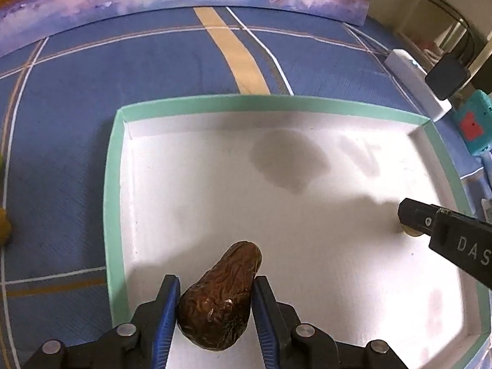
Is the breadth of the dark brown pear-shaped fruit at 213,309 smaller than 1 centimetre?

No.

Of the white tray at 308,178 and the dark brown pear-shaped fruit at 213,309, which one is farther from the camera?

The white tray.

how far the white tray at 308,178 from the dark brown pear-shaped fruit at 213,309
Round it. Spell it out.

Eleven centimetres.

